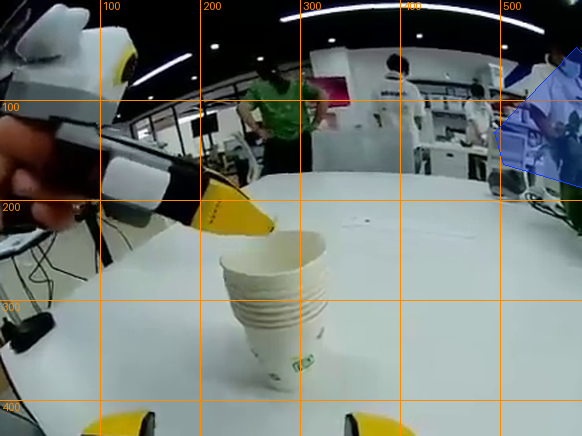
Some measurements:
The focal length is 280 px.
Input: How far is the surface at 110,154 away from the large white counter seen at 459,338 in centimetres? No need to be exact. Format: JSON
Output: {"value_cm": 33}
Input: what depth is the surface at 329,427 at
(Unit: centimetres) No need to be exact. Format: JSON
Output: {"value_cm": 17}
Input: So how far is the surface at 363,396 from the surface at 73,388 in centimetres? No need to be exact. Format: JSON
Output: {"value_cm": 31}
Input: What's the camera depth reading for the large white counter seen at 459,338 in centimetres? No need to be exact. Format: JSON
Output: {"value_cm": 24}
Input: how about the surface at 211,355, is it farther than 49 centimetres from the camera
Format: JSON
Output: {"value": false}
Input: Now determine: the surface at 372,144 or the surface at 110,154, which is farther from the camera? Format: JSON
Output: {"value": "surface at 372,144"}
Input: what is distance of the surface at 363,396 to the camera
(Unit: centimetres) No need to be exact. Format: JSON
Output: {"value_cm": 19}
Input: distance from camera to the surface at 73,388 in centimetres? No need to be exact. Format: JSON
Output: {"value_cm": 20}
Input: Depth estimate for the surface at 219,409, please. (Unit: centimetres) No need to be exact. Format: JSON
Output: {"value_cm": 19}
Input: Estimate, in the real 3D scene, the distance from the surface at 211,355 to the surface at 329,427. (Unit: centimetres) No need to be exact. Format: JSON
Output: {"value_cm": 15}
